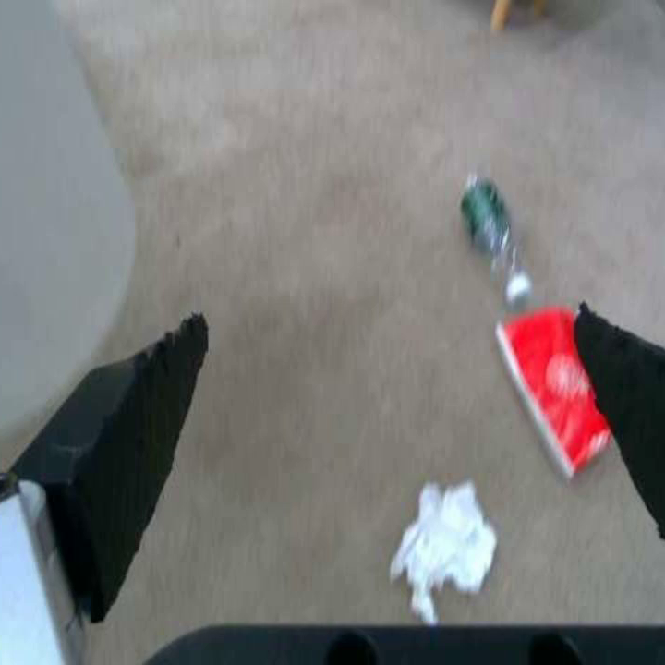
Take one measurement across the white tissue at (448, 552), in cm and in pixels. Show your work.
Real span ≈ 8.7 cm
Edge pixels: (403, 533), (488, 569)
Apparent span = √((488 − 403)² + (569 − 533)²) = 92 px
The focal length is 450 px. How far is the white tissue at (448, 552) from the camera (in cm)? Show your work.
Distance from the camera = focal length × real span / apparent span = 450 × 8.7 / 92 = 42.6 cm
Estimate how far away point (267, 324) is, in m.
0.584
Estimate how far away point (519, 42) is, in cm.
110.3
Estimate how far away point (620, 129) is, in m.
0.925
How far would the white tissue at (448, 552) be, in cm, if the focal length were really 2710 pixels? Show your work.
Distance from the camera = focal length × real span / apparent span = 2710 × 8.7 / 92 = 256.3 cm
